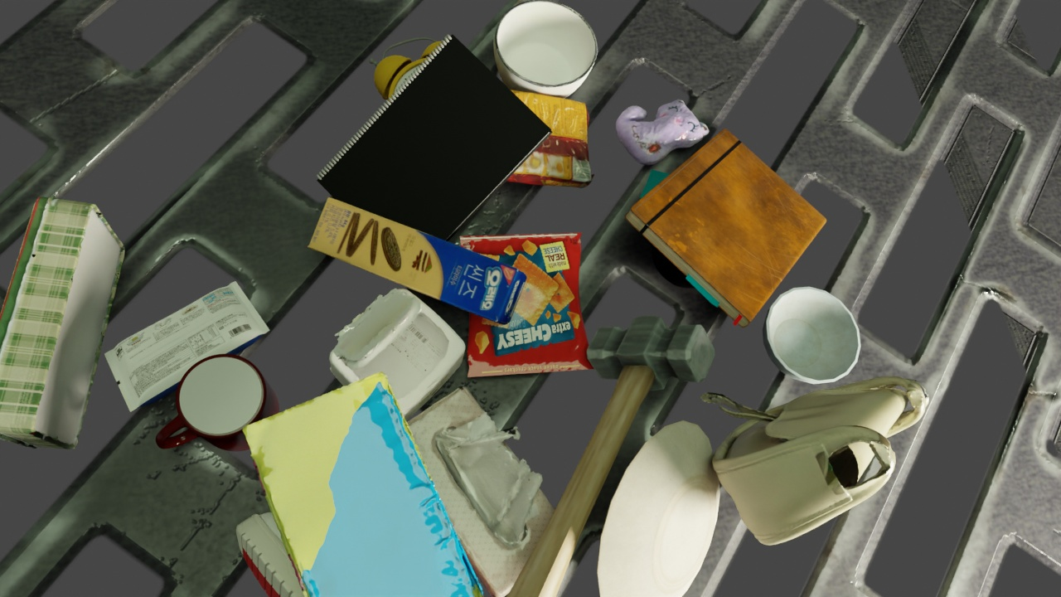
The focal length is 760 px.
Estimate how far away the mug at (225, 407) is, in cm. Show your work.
Edges: (156, 444), (275, 395)
Actual span: about 11.4 cm
Apparent span = sqrt((275 - 156)^2 + (444 - 395)^2) = 129 px
Depth = focal length * actual span / apparent span = 760 * 11.4 / 129 = 67.2 cm
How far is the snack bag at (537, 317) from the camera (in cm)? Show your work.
Edges: (525, 234), (525, 374)
Actual span: about 14.4 cm
Apparent span = 374 - 234 = 140 px
Depth = focal length * actual span / apparent span = 760 * 14.4 / 140 = 78.2 cm
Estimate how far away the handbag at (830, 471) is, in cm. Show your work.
Edges: (705, 397), (928, 397)
Actual span: about 19.8 cm
Apparent span = 928 - 705 = 223 px
Depth = focal length * actual span / apparent span = 760 * 19.8 / 223 = 67.5 cm
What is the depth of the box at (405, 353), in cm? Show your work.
Edges: (421, 299), (341, 384)
Actual span: about 10.7 cm
Apparent span = sqrt((421 - 341)^2 + (384 - 299)^2) = 117 px
Depth = focal length * actual span / apparent span = 760 * 10.7 / 117 = 69.5 cm
